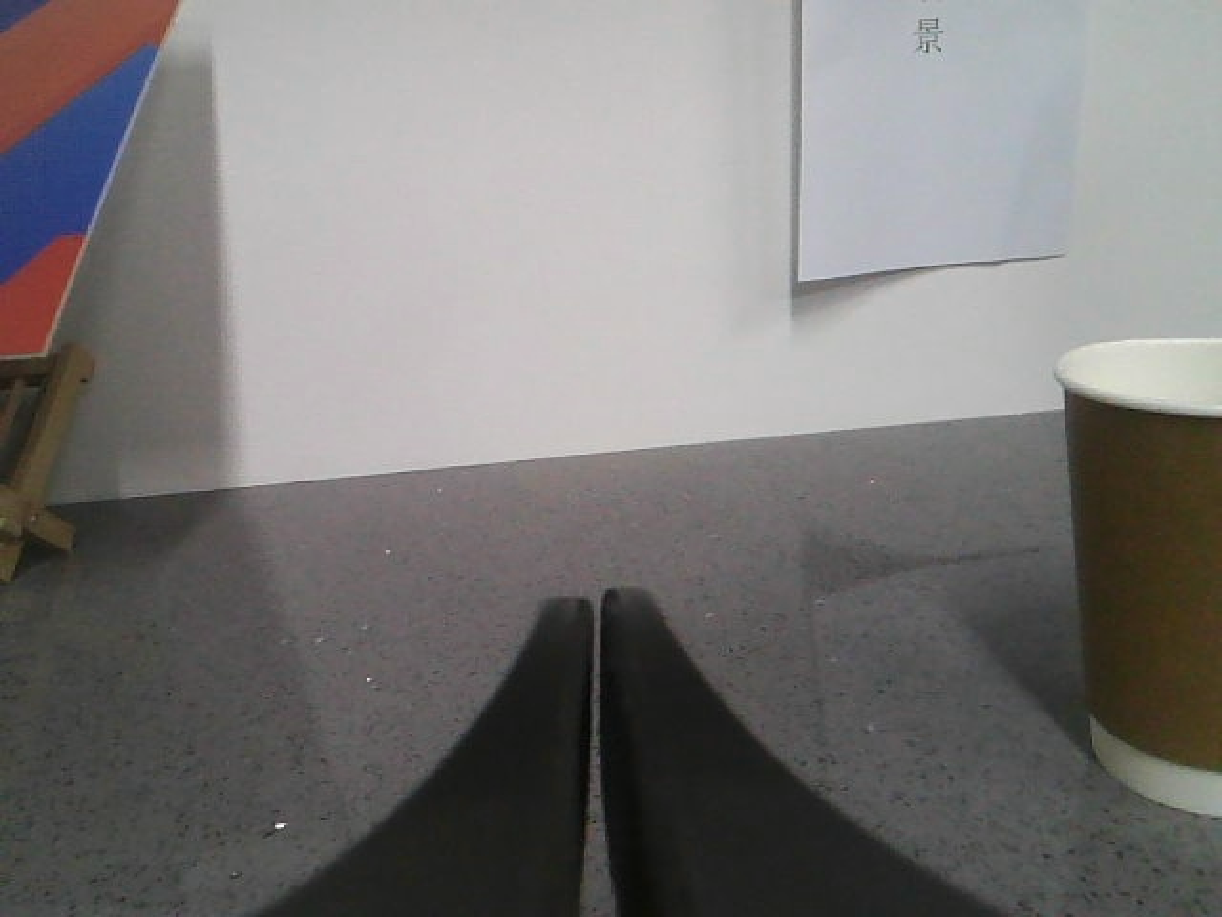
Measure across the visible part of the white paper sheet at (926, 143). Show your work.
Real size ≈ 18.5 cm
Edges: (793, 143), (1074, 143)
Size in pixels = 1074 - 793 = 281 px
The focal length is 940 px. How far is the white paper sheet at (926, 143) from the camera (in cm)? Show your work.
Depth = focal length * real size / size in pixels = 940 * 18.5 / 281 = 61.9 cm
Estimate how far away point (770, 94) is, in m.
0.627
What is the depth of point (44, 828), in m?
0.327
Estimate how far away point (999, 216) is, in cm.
64.3
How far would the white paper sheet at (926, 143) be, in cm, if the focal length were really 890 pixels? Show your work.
Depth = focal length * real size / size in pixels = 890 * 18.5 / 281 = 58.6 cm
